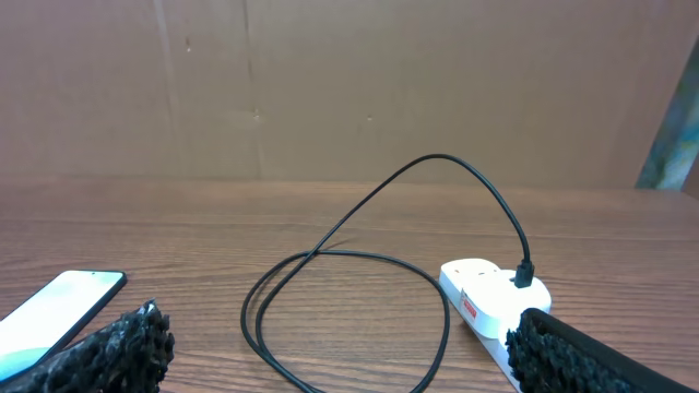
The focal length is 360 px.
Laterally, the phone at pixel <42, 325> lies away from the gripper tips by 0.278 m left.
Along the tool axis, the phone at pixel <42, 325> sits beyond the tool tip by 0.167 m.
